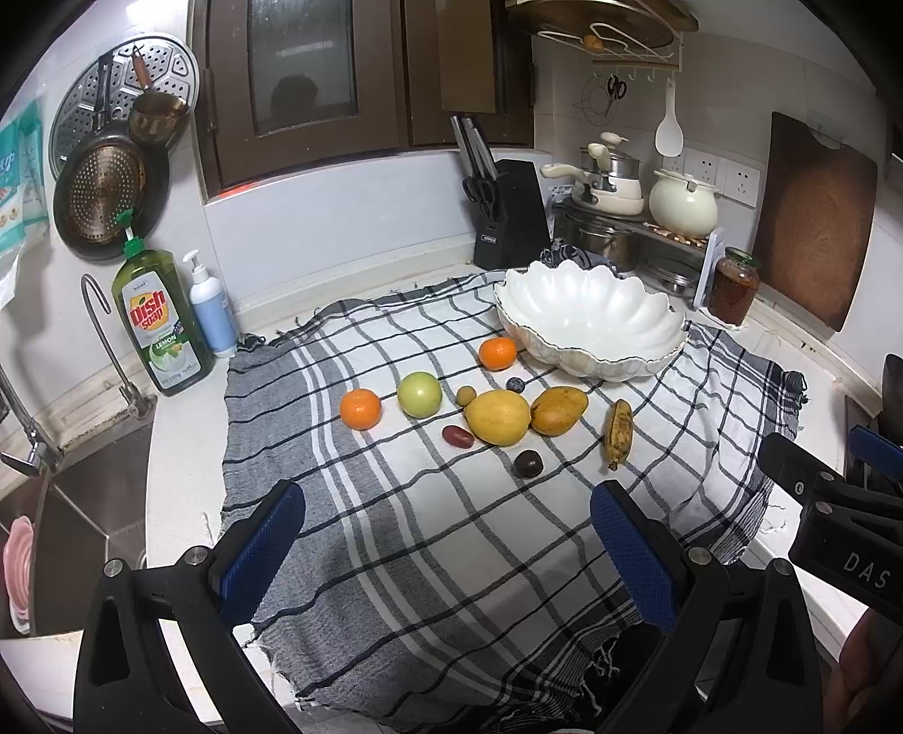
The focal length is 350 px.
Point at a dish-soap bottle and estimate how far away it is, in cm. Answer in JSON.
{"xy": [161, 322], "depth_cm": 37.1}
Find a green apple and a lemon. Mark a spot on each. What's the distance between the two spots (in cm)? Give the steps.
Green apple: pixel (419, 394), depth ≈ 35.8 cm
Lemon: pixel (498, 417), depth ≈ 32.0 cm
Gap across the image ≈ 7.9 cm
Depth gap = 35.8 - 32.0 = 3.8 cm
Straight-line distance = sqrt(gap across the image^2 + depth gap^2) = sqrt(7.9^2 + 3.8^2) = 8.8 cm
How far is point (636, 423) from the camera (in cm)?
35.6
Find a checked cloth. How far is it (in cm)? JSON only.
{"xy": [429, 542], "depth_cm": 26.8}
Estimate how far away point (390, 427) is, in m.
0.374
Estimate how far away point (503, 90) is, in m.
0.610
